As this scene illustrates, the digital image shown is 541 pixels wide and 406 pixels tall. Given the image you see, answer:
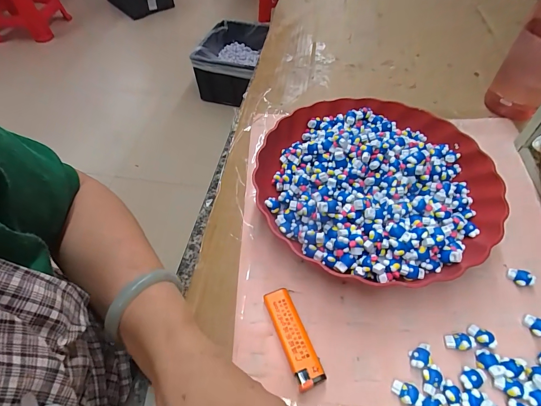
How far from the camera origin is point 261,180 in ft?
1.132

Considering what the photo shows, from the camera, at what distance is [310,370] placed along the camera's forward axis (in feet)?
0.831

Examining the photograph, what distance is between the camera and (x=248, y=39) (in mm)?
1997

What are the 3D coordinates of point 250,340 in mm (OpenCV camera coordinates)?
(-18, 118, 281)

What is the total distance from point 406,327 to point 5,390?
0.916 ft

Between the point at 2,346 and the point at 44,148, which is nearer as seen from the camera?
the point at 2,346

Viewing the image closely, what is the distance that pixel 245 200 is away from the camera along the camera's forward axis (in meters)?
0.381

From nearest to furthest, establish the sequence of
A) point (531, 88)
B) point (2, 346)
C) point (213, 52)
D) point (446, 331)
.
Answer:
point (2, 346)
point (446, 331)
point (531, 88)
point (213, 52)

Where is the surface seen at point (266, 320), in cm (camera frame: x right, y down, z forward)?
(-0.4, 10.5, 29.0)

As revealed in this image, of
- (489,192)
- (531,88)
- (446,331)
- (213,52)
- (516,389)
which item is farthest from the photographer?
(213,52)

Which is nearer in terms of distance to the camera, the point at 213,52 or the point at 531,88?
the point at 531,88

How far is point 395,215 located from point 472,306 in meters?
0.108

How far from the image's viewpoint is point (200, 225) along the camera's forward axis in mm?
367

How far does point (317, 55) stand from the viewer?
59.7 centimetres

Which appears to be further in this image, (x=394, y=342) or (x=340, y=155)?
(x=340, y=155)

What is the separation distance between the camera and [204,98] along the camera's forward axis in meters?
1.898

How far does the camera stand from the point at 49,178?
274 mm

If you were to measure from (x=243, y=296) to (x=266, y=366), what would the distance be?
65 mm

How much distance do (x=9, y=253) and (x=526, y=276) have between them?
408 mm

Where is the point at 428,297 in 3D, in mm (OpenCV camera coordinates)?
(147, 88, 303)

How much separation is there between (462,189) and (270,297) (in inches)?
9.44

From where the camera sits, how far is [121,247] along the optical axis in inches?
10.87

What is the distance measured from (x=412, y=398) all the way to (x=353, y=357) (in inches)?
1.94
